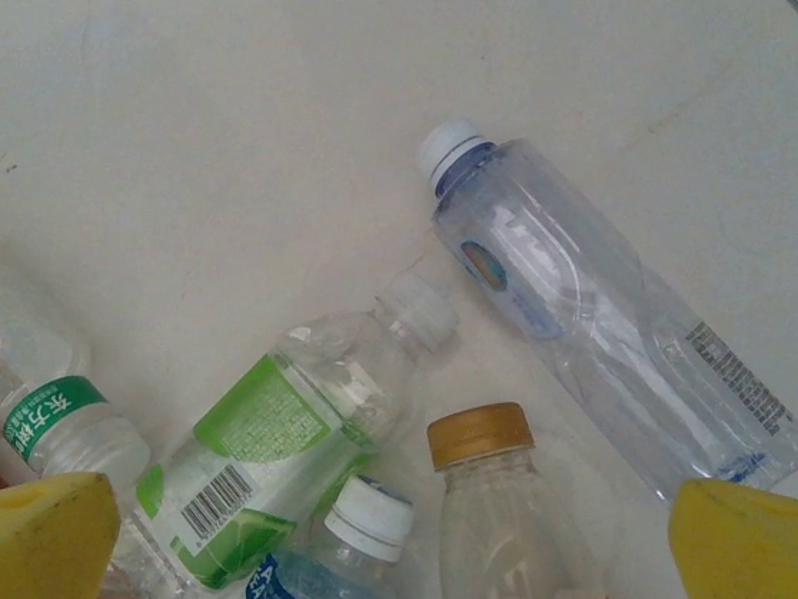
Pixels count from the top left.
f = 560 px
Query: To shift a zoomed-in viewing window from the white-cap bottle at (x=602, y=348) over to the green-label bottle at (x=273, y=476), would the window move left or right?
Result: Left
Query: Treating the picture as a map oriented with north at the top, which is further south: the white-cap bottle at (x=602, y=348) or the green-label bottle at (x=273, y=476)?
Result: The green-label bottle
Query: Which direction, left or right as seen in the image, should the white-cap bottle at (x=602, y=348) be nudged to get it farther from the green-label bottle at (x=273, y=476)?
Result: Right
